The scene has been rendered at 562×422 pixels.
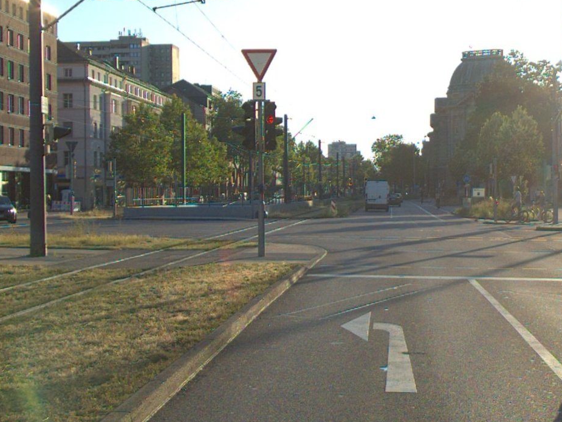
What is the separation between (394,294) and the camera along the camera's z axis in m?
14.6

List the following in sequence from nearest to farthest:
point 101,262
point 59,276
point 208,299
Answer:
point 208,299
point 59,276
point 101,262

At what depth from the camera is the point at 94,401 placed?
6.80 metres

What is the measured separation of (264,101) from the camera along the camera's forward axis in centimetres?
2314

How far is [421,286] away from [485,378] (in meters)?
8.05

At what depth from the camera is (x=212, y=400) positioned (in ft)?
23.7

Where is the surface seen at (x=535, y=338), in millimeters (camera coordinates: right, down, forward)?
(2632, 1266, 9987)

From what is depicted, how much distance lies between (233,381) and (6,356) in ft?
7.64

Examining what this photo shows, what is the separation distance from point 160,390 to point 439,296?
25.6ft

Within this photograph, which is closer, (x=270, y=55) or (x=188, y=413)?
(x=188, y=413)

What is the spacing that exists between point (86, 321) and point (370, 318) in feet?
10.7

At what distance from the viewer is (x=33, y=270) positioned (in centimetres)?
2058

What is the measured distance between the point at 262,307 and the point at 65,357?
12.9ft

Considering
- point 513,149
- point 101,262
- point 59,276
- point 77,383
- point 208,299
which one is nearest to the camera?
point 77,383

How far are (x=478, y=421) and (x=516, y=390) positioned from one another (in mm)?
1078

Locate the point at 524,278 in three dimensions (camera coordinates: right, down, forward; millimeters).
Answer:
(4408, 1177, 17510)

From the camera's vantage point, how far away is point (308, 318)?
11.8m

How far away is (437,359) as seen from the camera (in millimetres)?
8971

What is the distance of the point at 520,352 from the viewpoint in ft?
30.4

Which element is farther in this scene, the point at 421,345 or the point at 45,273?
the point at 45,273

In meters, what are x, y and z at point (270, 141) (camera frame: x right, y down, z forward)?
(-0.24, -1.53, 22.96)

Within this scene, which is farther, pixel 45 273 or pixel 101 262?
pixel 101 262

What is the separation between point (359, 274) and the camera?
1815 cm
